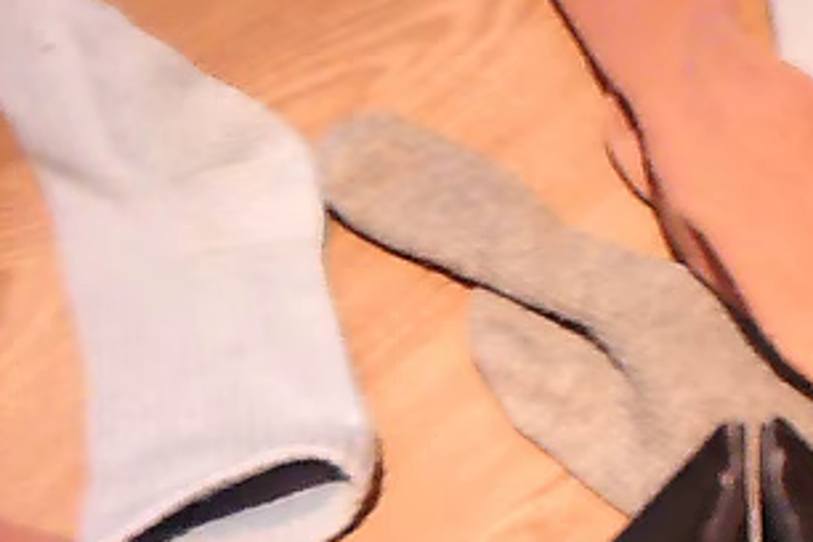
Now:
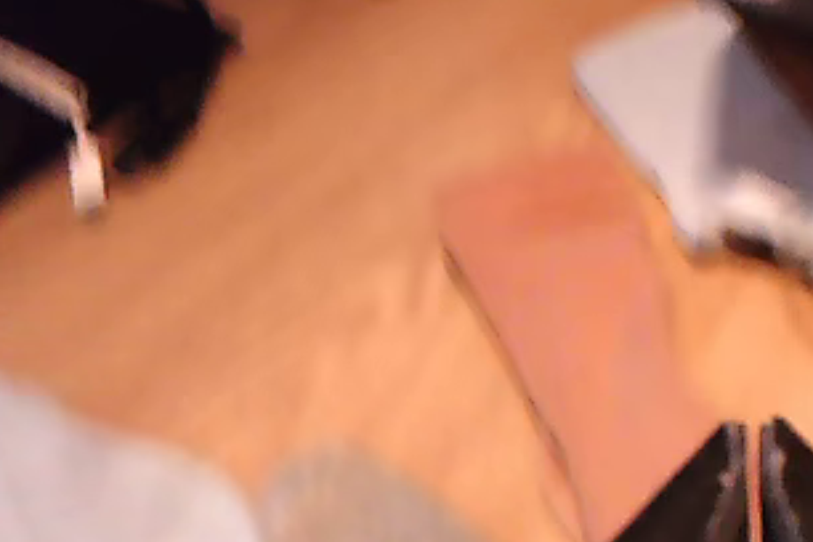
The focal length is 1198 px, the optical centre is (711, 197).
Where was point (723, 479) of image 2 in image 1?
on the gripper
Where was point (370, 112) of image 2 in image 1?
out of view
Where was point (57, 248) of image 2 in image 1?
out of view
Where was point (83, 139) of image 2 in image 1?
out of view
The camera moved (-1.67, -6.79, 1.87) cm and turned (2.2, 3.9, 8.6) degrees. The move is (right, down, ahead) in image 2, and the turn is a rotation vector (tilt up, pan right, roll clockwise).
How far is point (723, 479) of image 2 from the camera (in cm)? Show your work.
Same point in image 1: it moves with the camera, so can't triangulate
Depth ≈ 11.4 cm
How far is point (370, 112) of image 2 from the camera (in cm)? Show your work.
Same point in image 1: out of view, so can't triangulate
Depth ≈ 48.4 cm
